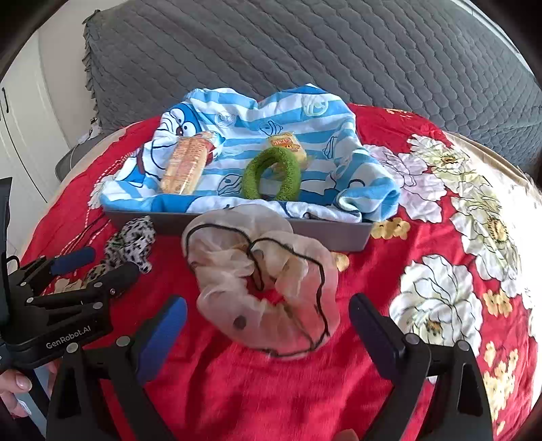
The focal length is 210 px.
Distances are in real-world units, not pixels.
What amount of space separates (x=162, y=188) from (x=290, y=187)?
14.4 centimetres

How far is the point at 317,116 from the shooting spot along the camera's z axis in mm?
255

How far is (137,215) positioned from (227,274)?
138 millimetres

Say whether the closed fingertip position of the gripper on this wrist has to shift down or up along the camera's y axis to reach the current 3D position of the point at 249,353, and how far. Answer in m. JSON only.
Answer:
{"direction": "down", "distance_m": 0.043}

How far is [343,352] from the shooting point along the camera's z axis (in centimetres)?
12.0

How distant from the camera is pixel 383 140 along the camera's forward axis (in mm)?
269

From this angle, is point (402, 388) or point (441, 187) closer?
point (402, 388)

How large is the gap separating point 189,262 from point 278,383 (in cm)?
10.0

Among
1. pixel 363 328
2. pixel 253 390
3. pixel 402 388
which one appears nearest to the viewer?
pixel 402 388

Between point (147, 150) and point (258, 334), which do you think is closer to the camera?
point (258, 334)

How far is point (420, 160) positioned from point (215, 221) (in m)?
0.293

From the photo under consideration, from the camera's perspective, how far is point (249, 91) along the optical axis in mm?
464

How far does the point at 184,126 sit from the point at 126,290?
0.269 meters

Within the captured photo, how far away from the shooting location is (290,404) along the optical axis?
0.334ft

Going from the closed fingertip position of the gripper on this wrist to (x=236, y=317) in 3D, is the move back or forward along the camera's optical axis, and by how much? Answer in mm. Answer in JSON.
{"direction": "back", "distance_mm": 18}

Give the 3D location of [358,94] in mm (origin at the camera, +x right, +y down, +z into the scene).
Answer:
(239, -382, 424)

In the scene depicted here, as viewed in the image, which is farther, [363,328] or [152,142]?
[152,142]

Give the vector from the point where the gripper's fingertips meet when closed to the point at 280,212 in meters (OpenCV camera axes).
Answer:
(0.007, -0.054, 0.022)

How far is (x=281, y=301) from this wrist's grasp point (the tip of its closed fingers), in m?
0.008

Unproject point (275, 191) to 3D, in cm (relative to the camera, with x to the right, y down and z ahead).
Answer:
(0.6, -4.9, 22.2)

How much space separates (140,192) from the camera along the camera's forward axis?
0.736ft

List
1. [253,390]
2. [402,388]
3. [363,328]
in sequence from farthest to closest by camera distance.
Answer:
[253,390], [363,328], [402,388]

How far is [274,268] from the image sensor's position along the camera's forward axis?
13.1 centimetres

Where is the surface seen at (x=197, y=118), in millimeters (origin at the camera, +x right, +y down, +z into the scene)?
(-121, -199, 295)

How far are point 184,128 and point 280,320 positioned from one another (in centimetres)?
32.9

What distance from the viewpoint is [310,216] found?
151 millimetres

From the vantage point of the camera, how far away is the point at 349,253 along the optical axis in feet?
0.553
